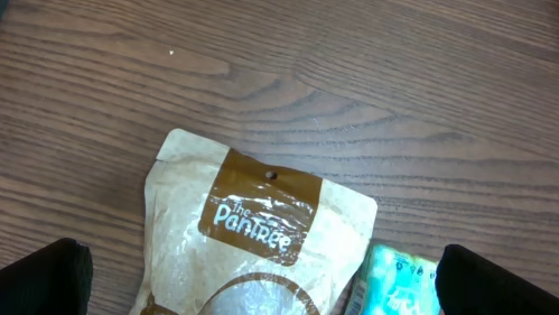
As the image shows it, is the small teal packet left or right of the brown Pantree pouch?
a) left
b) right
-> b
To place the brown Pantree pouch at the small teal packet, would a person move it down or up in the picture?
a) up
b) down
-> b
